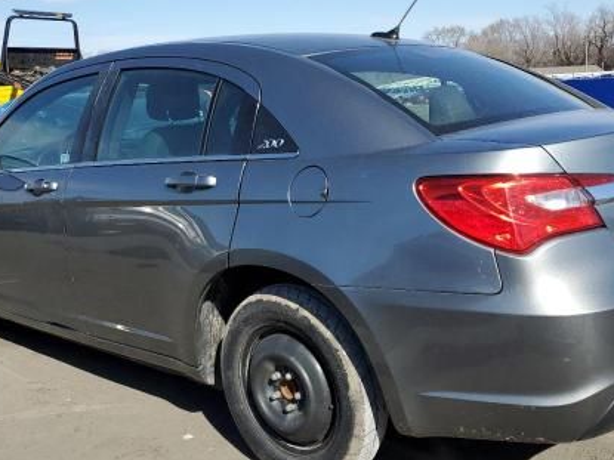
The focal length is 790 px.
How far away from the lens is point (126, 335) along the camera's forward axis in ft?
11.6

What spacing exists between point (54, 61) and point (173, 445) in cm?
1343

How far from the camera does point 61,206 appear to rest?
374 cm

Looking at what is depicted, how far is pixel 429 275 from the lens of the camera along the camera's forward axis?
241 cm

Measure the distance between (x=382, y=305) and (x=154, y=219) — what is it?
1.18 meters

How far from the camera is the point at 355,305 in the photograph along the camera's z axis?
8.43 feet

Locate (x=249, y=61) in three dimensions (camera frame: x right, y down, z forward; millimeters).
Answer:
(-229, -667, 3167)

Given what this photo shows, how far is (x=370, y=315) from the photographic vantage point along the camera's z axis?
100 inches

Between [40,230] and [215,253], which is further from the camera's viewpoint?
[40,230]

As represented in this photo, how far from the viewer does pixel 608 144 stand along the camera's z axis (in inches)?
97.1

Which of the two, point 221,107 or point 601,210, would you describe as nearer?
point 601,210

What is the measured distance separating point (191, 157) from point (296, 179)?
63 cm

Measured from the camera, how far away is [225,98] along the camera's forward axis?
318cm

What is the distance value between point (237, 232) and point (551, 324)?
47.6 inches

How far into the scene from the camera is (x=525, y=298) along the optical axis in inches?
89.3

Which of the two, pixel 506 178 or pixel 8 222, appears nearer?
pixel 506 178

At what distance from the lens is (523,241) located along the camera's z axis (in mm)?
2288

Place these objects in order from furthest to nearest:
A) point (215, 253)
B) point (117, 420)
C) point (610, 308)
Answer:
point (117, 420), point (215, 253), point (610, 308)

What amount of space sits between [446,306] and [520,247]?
284 mm

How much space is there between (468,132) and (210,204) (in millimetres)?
1021

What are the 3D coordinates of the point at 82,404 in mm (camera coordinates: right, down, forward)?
(-1142, 886, 3962)

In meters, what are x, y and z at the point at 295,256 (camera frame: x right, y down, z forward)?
(-0.04, 0.09, 2.72)

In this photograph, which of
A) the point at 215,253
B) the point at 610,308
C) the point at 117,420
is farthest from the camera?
the point at 117,420
